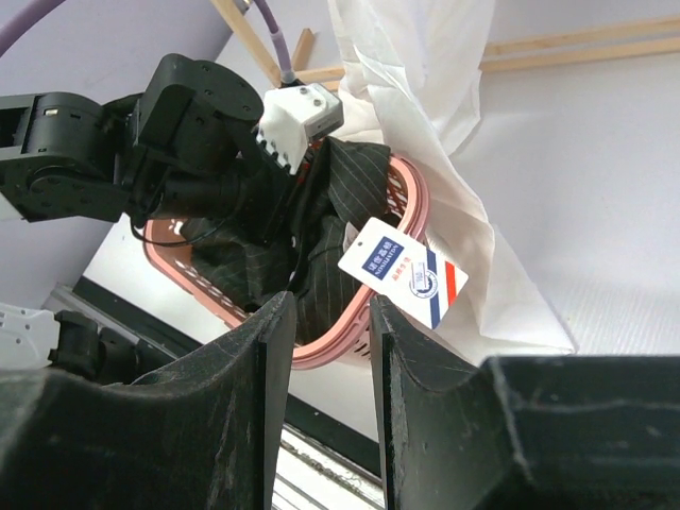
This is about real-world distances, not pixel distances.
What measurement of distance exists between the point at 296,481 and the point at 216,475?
439mm

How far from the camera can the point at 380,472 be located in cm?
42.2

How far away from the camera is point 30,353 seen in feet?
1.51

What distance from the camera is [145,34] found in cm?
78.8

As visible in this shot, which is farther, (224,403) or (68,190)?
(68,190)

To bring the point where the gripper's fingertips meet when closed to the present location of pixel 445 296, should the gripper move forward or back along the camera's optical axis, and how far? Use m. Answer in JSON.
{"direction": "forward", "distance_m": 0.151}

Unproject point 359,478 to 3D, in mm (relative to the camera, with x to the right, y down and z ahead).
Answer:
(12, 234, 428)

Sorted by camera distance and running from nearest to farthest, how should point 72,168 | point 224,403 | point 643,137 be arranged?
point 224,403 → point 72,168 → point 643,137

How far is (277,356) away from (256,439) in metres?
0.03

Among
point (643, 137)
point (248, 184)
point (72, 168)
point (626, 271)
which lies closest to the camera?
point (72, 168)

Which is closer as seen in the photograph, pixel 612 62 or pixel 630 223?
pixel 630 223

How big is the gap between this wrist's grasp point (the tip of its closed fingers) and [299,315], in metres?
0.23

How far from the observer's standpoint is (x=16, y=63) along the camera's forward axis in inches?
25.27

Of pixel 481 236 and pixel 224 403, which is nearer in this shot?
pixel 224 403

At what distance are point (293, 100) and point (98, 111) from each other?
0.466 feet

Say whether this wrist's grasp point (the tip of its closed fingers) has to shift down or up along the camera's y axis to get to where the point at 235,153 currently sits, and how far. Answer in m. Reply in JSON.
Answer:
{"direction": "up", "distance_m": 0.091}

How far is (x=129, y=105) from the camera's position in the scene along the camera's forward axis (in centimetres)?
29.3

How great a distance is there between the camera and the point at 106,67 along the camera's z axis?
29.42 inches

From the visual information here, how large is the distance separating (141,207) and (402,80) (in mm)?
206

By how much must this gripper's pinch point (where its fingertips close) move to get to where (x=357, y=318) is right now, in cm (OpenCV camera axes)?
(1.0, 3.1, 15.3)

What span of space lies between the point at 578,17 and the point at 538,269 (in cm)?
36.3

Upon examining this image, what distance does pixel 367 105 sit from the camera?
52.6 cm

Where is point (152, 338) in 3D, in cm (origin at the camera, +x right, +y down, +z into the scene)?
(-29.4, 13.0, 62.4)

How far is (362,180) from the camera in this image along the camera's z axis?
1.121 feet

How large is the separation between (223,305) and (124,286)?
0.40 meters

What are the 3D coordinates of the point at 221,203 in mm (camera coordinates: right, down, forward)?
(-103, -40, 341)

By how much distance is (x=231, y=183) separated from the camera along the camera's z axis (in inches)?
13.13
